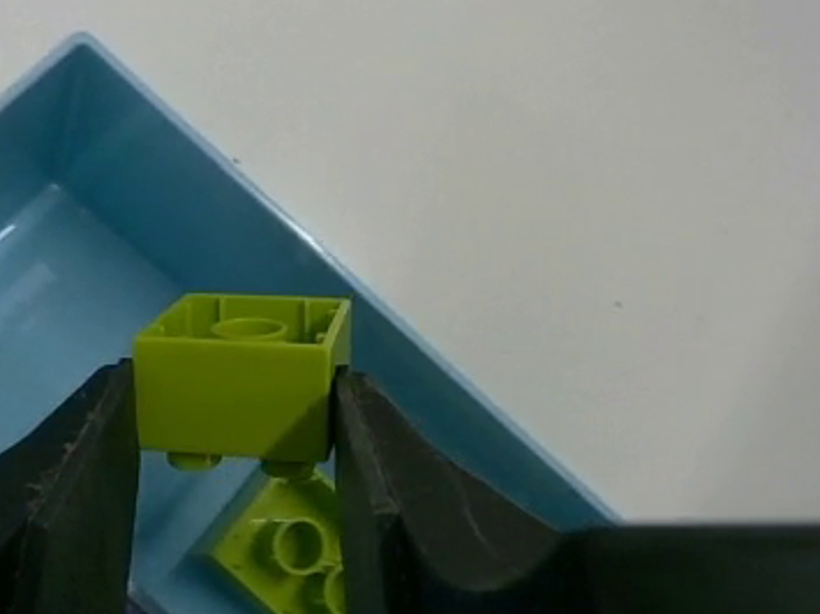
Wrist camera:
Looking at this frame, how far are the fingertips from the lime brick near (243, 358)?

1.0 centimetres

